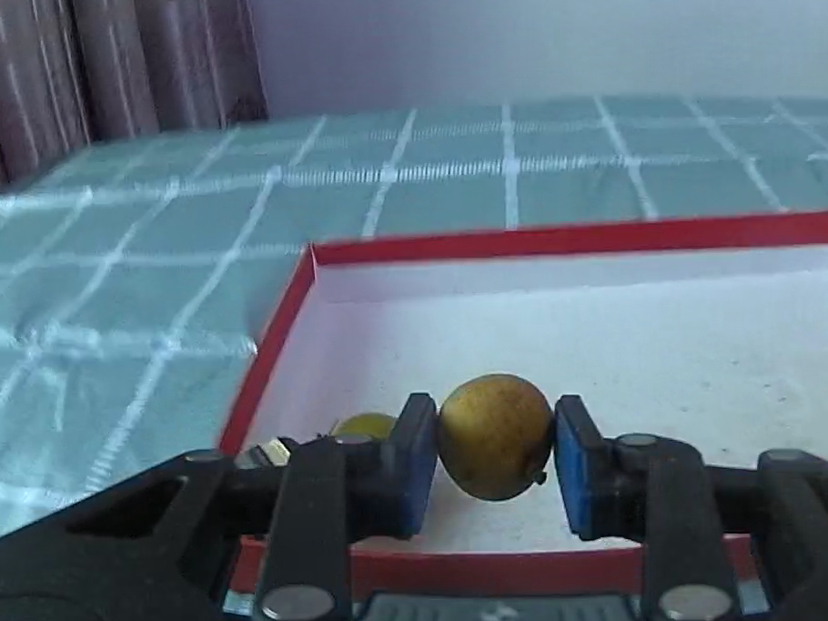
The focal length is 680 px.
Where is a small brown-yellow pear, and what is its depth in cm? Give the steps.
Location: (493, 436)
Edges: (494, 374), (494, 502)
Apparent span = 502 − 374 = 128 px
Actual span ≈ 2.6 cm
Depth = focal length × actual span ÷ apparent span = 680 × 2.6 ÷ 128 = 13.8 cm
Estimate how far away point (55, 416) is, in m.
0.27
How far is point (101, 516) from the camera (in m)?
0.07
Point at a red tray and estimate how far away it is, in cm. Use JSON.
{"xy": [590, 235], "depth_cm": 34.2}
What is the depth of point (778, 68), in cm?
104.8
